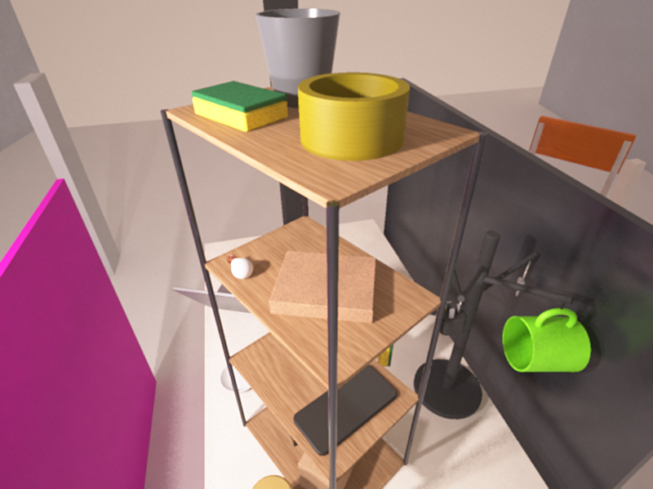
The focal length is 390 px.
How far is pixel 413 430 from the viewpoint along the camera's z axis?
2.240 feet

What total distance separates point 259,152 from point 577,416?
2.414ft

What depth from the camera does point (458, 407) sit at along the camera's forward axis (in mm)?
844

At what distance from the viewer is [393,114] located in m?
0.309

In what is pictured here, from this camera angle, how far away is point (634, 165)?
2.185 metres

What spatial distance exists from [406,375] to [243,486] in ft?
1.392

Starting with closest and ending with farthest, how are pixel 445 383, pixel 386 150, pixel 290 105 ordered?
pixel 386 150 < pixel 290 105 < pixel 445 383

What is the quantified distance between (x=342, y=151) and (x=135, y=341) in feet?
4.951

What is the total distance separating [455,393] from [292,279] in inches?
22.65

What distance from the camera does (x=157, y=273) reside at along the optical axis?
7.621ft

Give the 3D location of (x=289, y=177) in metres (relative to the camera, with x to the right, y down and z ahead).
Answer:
(-0.029, -0.052, 0.298)

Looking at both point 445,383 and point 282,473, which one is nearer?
point 282,473

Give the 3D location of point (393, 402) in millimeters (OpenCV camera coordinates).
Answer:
(107, 254, 624)

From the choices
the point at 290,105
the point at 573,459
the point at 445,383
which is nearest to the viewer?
the point at 290,105

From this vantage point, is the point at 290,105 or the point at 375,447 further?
the point at 375,447

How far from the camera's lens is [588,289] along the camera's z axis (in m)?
0.632

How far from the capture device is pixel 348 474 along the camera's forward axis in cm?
73.0

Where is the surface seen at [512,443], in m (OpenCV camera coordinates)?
(0.380, 0.408, 0.793)

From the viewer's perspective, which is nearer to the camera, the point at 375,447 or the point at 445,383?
the point at 375,447

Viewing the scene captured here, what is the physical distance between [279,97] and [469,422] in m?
0.775

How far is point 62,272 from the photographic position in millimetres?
1034

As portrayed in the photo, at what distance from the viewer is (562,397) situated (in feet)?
2.382

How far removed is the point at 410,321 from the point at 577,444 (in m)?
0.507
